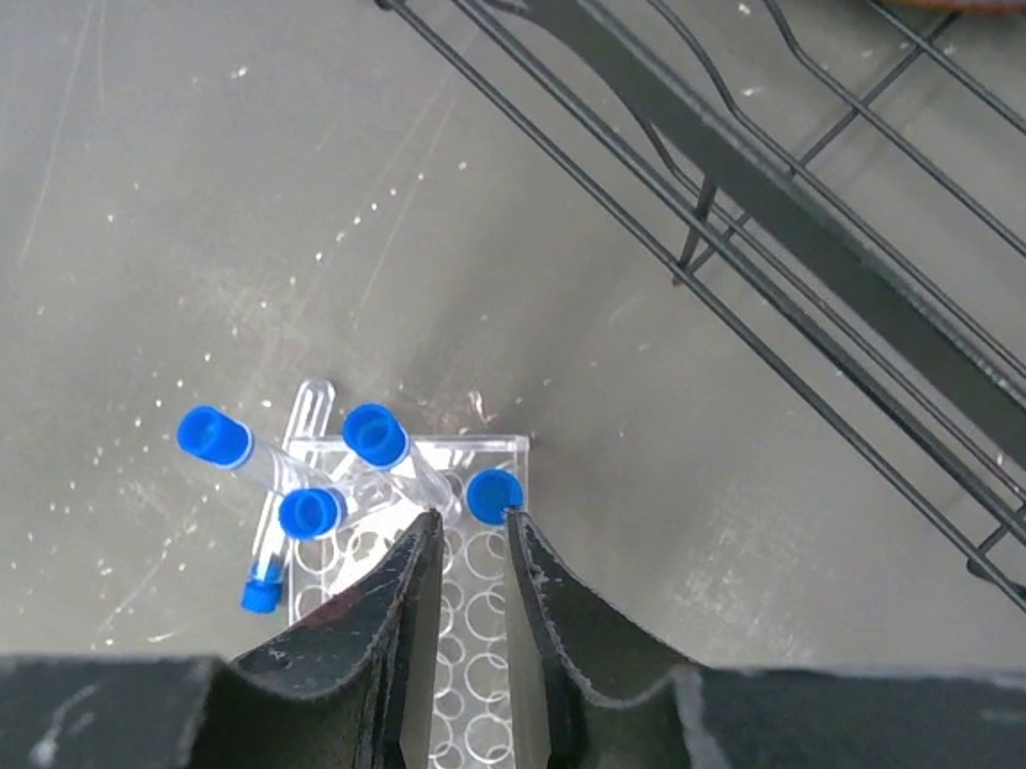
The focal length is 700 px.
How long is the blue cap at (x=211, y=436), as best you can tell, in millimetres?
18 mm
Between the blue cap at (x=211, y=436) and the rack at (x=844, y=159), how far is it, in millimetres?
216 mm
How far does the blue cap at (x=211, y=436) lie from the point of view of this shot, in millimetres?
170 mm
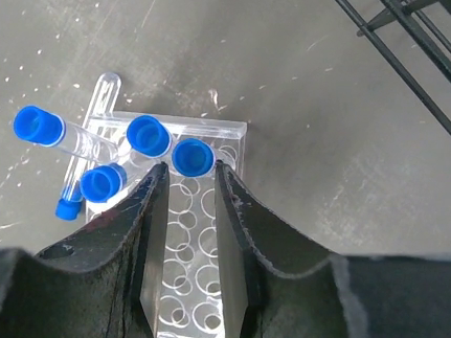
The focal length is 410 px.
How far does the blue cap at (x=192, y=156) lie from the point of view of this shot, in millimetres?
131 mm
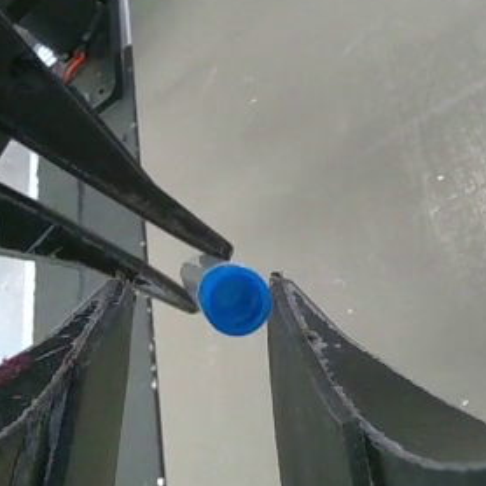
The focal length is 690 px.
How far does the blue cap lie from the point of view of this shot, in millimetres?
126 mm
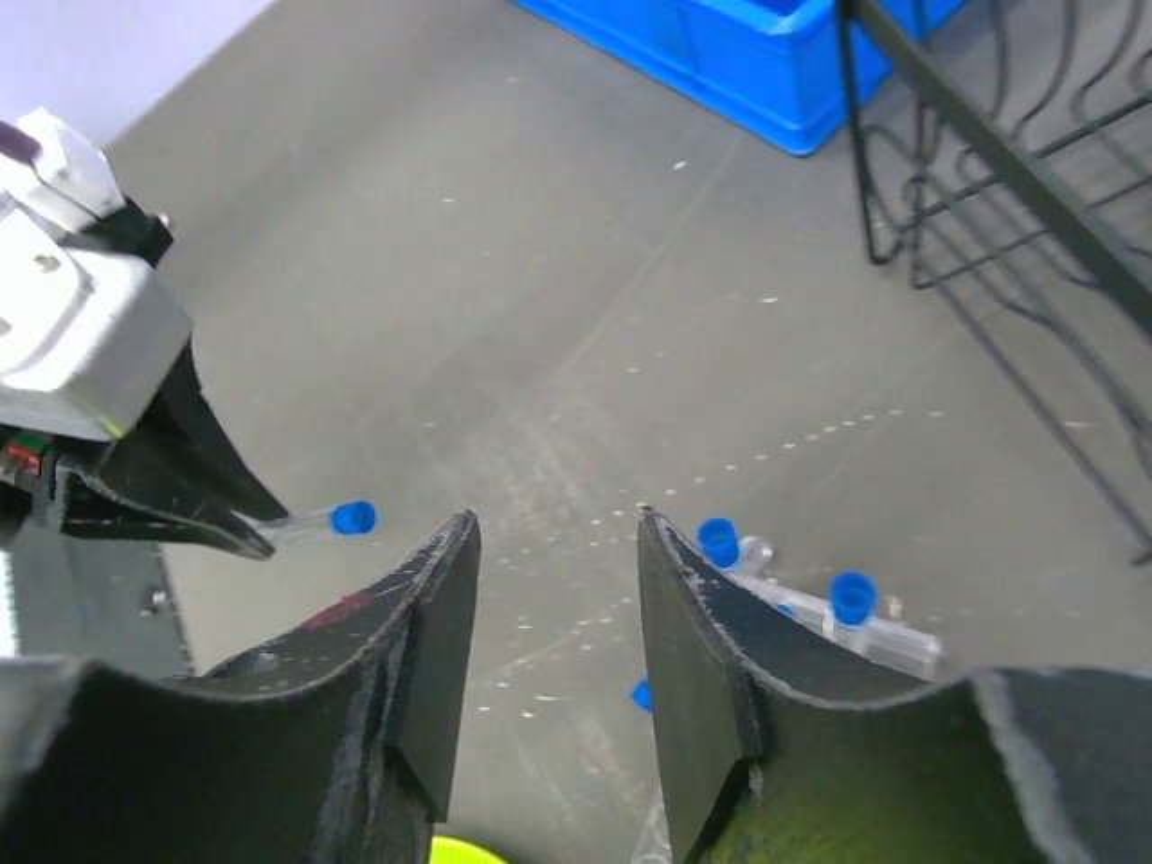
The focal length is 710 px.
How far does the blue cap at (x=854, y=594) lie from the point of view of this shot, in millimetres?
207 mm
